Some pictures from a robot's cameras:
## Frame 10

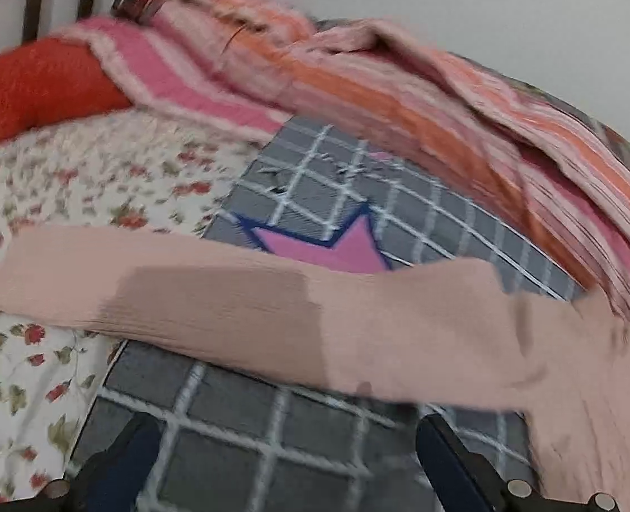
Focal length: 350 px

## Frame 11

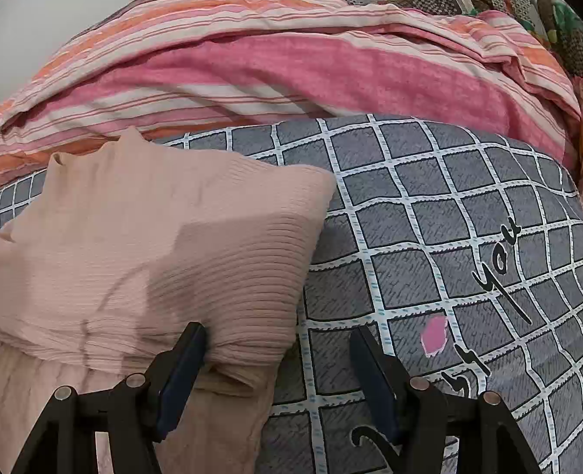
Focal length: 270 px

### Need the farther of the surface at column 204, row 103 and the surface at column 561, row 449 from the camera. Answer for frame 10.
The surface at column 204, row 103 is the farther one.

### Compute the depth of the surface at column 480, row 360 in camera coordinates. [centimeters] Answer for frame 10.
About 19.8 centimeters from the camera.

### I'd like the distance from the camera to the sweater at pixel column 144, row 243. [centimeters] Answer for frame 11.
The camera is 15.8 centimeters from the sweater at pixel column 144, row 243.

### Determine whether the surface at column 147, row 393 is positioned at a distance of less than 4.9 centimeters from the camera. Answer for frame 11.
no

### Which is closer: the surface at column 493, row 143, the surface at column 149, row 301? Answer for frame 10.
The surface at column 149, row 301 sits closer.

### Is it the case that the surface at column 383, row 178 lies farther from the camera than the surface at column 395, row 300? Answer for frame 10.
yes

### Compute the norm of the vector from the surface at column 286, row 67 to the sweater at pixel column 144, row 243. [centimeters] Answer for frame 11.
approx 19.1 centimeters

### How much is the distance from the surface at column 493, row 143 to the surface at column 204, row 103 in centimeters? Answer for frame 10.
38.5 centimeters or so.

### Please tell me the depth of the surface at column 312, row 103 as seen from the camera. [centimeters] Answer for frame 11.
I'd estimate 22.5 centimeters.

